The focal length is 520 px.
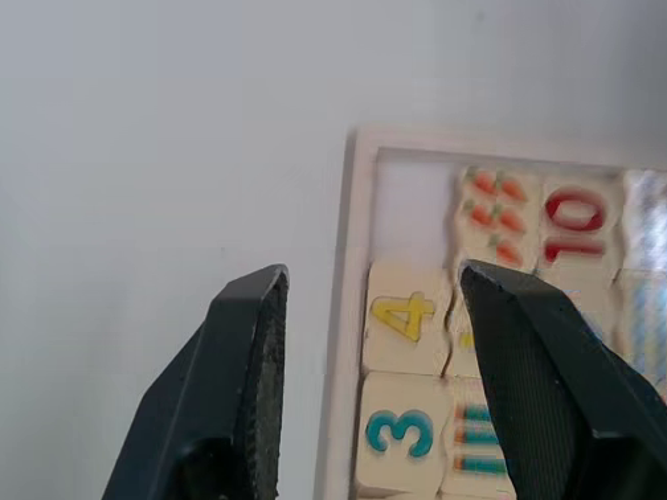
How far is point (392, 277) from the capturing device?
0.182 metres

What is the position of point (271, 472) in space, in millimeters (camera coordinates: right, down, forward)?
(-9, 31, 74)

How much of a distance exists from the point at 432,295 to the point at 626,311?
0.218 ft

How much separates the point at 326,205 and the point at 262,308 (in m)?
0.114

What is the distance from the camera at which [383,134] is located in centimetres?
19.0

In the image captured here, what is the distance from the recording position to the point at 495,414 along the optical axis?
8.5cm

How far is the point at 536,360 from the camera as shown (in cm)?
7.0

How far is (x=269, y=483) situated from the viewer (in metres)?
0.072

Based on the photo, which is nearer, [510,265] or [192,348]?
[192,348]

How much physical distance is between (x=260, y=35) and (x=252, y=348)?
0.527 ft

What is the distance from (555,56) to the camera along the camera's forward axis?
19.4cm

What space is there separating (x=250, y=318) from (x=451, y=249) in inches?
4.82

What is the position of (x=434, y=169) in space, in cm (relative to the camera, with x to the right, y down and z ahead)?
(3.6, -2.9, 18.8)

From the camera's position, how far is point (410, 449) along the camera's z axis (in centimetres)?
17.4

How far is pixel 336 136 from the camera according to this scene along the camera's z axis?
0.190m

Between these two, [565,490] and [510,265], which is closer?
[565,490]

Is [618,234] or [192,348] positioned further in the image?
[618,234]

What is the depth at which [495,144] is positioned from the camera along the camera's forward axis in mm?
189

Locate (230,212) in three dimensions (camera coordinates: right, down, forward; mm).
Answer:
(-37, -14, 186)

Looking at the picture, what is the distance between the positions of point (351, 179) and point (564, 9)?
107 mm

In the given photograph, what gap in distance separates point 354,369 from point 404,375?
1.7 centimetres
